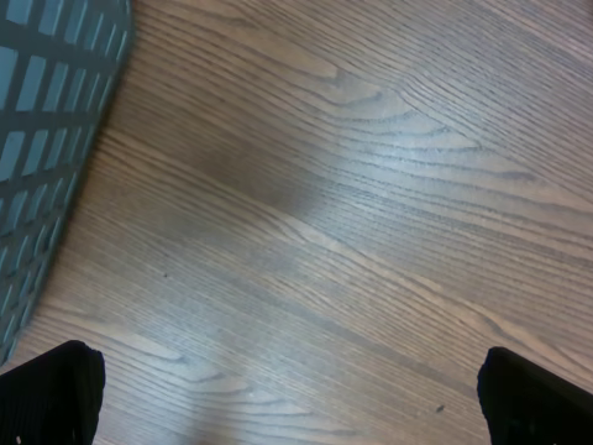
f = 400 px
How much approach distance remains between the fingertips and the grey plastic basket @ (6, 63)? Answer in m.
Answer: 0.101
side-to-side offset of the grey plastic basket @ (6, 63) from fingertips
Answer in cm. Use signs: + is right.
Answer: -11.3
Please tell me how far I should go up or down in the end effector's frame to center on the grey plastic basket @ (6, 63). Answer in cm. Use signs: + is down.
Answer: -6.0
